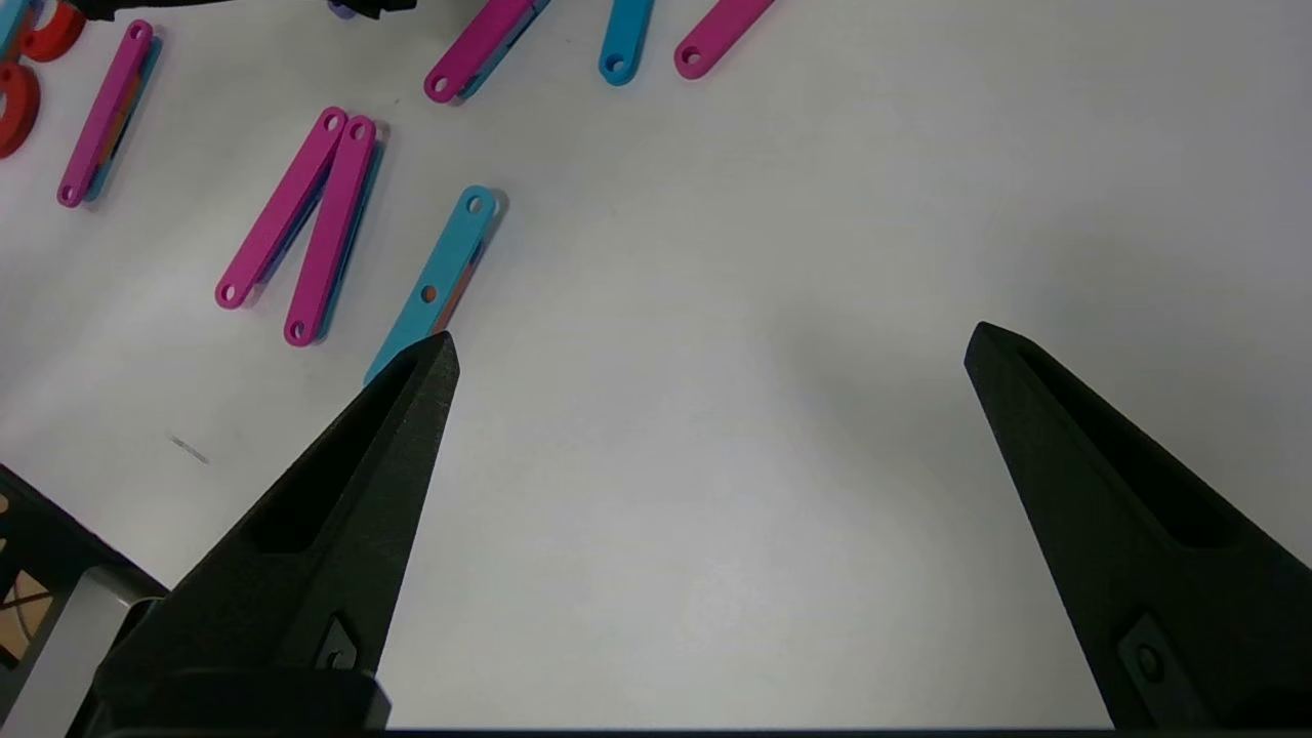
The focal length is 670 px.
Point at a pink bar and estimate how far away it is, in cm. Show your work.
Location: (293, 193)
Edge pixels: (224, 307), (343, 111)
Span in pixels = √((343 − 224)² + (307 − 111)²) = 229 px
Physical span ≈ 12.8 cm
Depth = focal length × physical span / span in pixels = 670 × 12.8 / 229 = 37.4 cm
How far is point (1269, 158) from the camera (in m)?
0.246
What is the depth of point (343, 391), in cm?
35.3
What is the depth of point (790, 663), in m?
0.267
